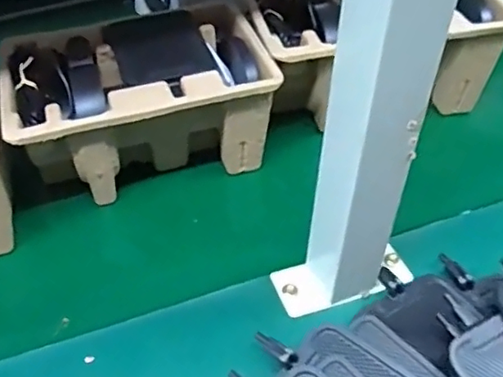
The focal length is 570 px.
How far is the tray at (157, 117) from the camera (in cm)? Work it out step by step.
Edges: (0, 126), (283, 80)
Actual span ~ 25.8 cm
Apparent span = sqrt((283 - 0)**2 + (126 - 80)**2) = 287 px
Distance from the camera = focal length * actual span / apparent span = 570 * 25.8 / 287 = 51.2 cm
